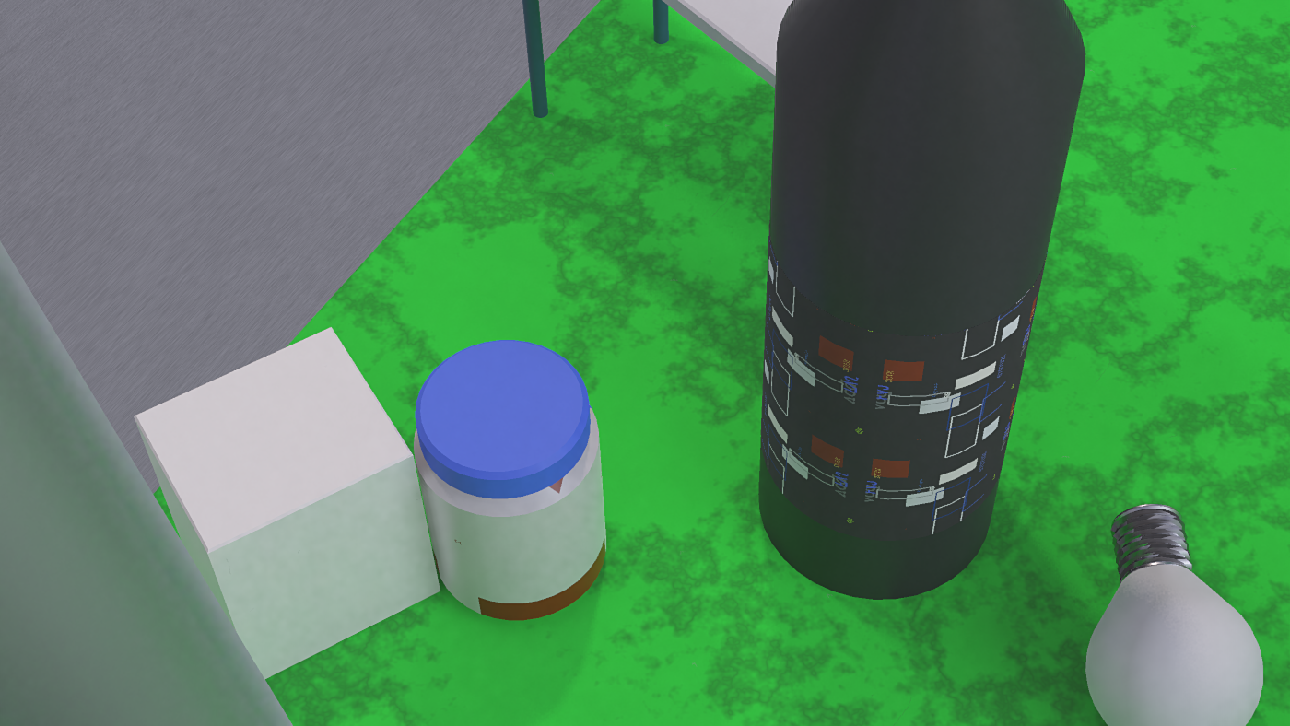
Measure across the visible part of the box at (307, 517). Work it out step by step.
Actual size ~ 10.7 cm
Edges: (234, 371), (363, 629)
Size in pixels = sqrt((363 - 234)**2 + (629 - 371)**2) = 288 px
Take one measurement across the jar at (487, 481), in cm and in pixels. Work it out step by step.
Actual size ~ 6.2 cm
Edges: (420, 486), (601, 473)
Size in pixels = sqrt((601 - 420)**2 + (486 - 473)**2) = 181 px
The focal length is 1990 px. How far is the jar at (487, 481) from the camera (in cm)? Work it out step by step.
Depth = focal length * actual size / size in pixels = 1990 * 6.2 / 181 = 68.2 cm
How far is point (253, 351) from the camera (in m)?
1.748
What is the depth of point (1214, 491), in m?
0.752
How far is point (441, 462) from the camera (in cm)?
65.6
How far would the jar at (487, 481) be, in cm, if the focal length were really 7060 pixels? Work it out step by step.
Depth = focal length * actual size / size in pixels = 7060 * 6.2 / 181 = 241.8 cm
